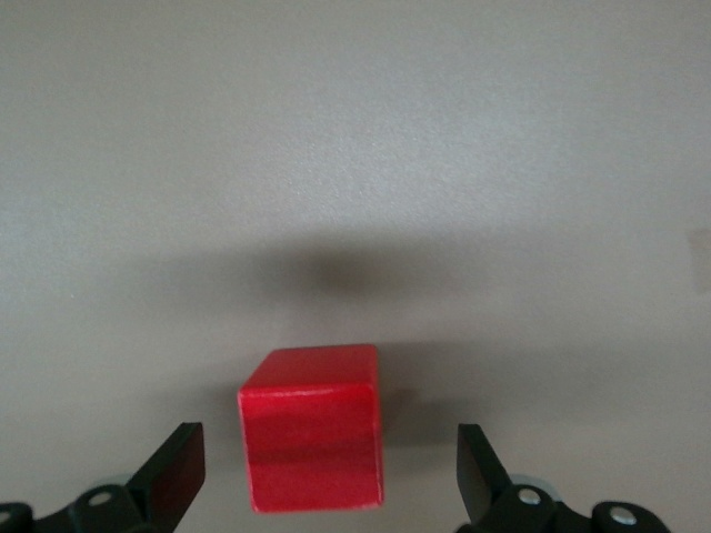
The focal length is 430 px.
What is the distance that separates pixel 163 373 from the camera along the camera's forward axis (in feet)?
0.66

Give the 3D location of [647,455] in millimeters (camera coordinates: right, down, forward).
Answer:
(135, 87, 200)

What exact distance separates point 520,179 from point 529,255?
0.111 ft

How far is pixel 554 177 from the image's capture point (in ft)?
0.61

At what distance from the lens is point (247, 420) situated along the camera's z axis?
0.508 feet

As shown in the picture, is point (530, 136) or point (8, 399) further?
point (8, 399)

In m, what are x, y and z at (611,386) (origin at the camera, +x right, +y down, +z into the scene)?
(0.116, 0.053, 0.196)

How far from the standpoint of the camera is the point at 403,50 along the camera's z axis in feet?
0.59

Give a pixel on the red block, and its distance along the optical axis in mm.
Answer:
[313, 428], 154 mm

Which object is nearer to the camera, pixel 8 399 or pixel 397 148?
pixel 397 148

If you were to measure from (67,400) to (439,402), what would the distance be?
0.18 metres

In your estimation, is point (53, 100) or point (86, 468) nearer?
point (53, 100)

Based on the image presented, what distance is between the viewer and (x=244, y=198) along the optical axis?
0.19 meters

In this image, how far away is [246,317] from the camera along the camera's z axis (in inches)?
7.78

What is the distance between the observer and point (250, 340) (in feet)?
0.65

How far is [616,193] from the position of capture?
186 mm

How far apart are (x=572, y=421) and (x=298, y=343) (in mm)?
133

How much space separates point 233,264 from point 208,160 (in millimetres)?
47
